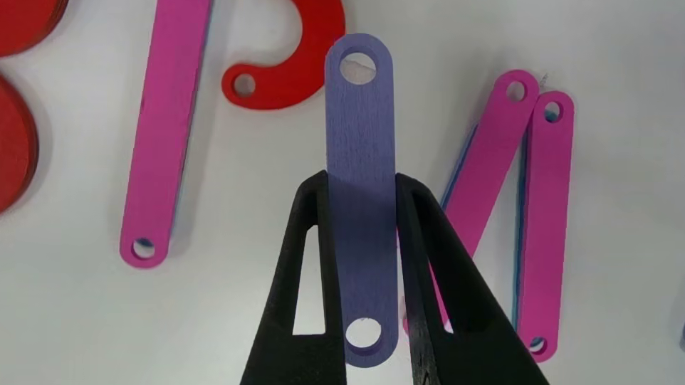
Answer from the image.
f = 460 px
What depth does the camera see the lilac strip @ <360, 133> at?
124 mm
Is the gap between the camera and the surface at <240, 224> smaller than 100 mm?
No
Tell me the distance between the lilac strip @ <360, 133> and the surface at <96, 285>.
149 mm
